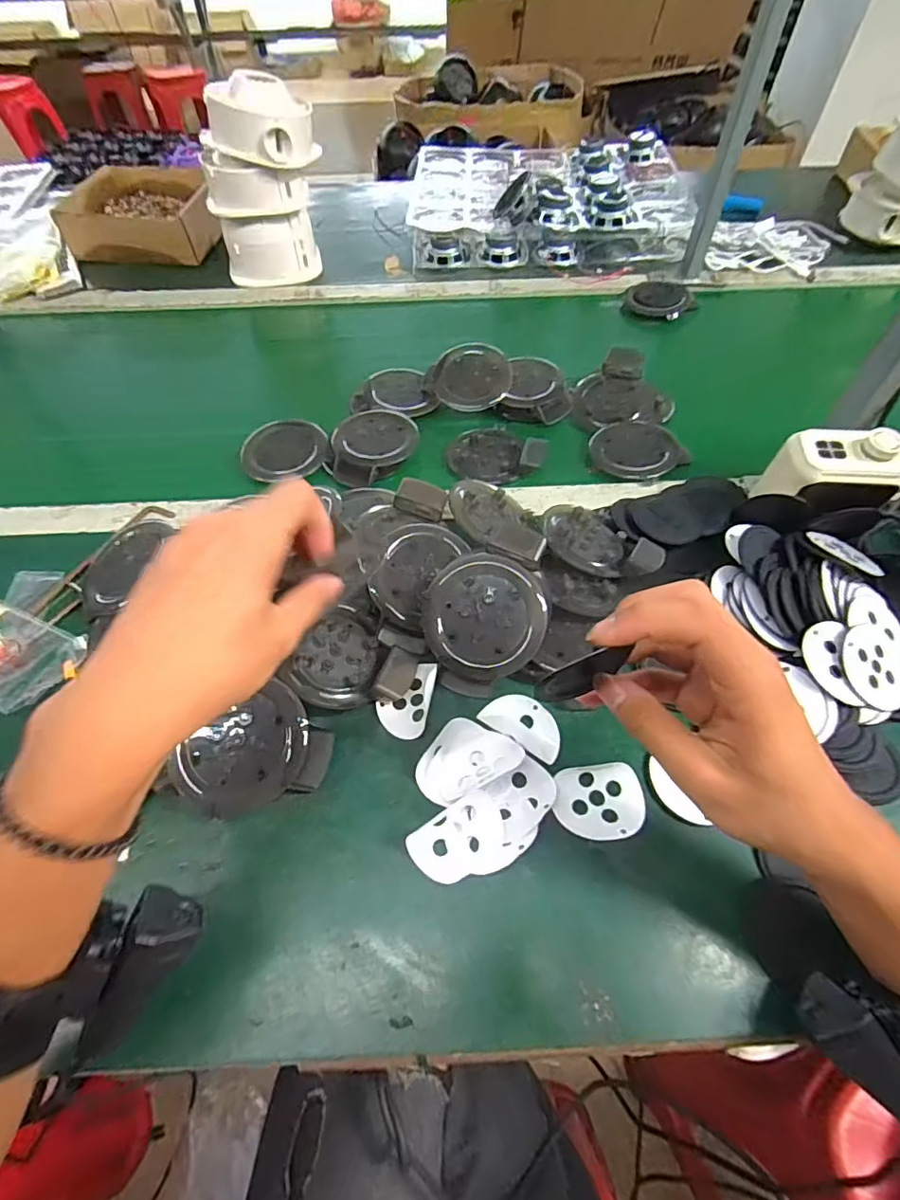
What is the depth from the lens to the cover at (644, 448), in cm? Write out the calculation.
Opposite edges: (586, 453), (688, 453)
Physical span across the line of sight ≈ 10.7 cm
Span in pixels = 688 - 586 = 102 px
Focal length ≈ 530 px
Distance from the camera = focal length * physical span / span in pixels = 530 * 10.7 / 102 = 55.6 cm
